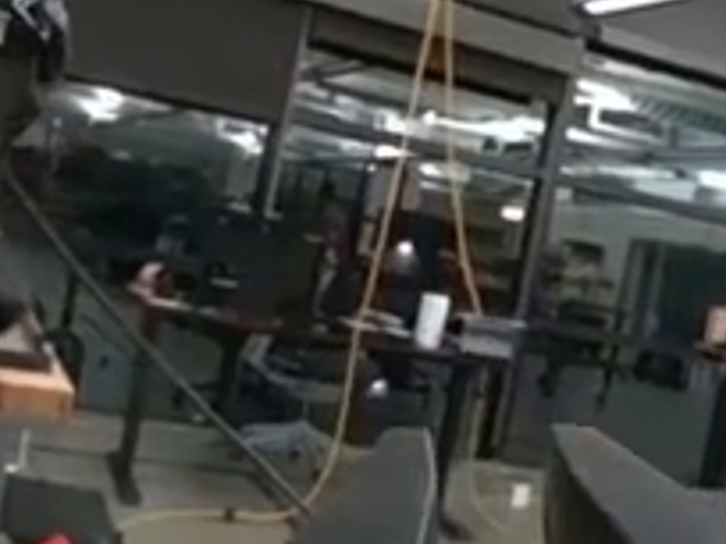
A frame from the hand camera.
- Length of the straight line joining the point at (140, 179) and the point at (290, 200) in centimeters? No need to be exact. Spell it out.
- Sixty centimetres
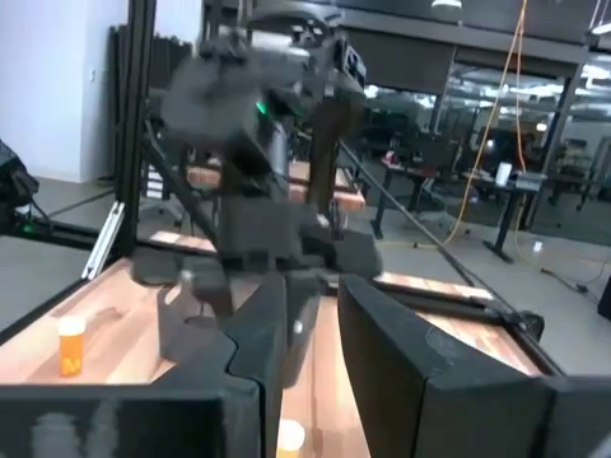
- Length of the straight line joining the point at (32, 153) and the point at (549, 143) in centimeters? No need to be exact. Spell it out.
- Five hundred forty-four centimetres
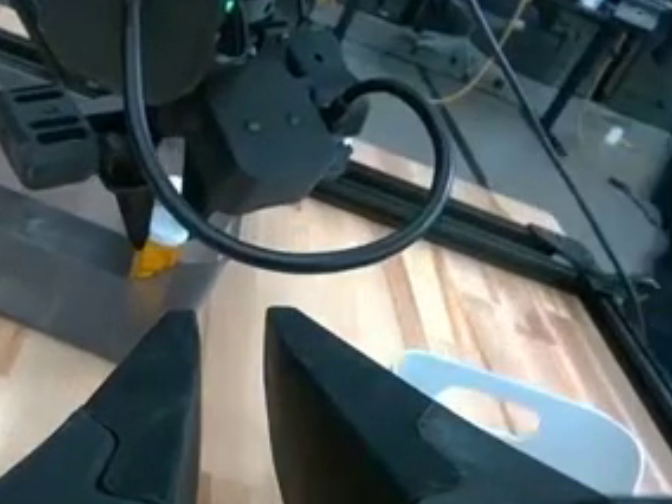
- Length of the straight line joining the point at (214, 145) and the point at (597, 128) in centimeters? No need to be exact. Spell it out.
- Four hundred ninety-four centimetres
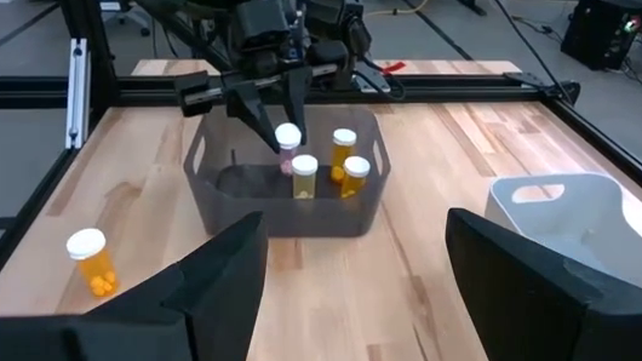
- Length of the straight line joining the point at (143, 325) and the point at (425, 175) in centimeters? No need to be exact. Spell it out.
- Forty-seven centimetres
